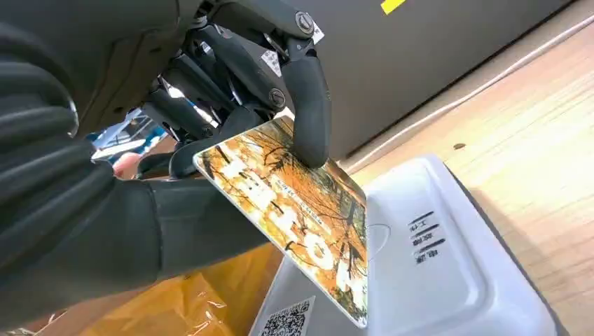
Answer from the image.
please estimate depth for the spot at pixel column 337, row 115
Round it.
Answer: ~36 cm.
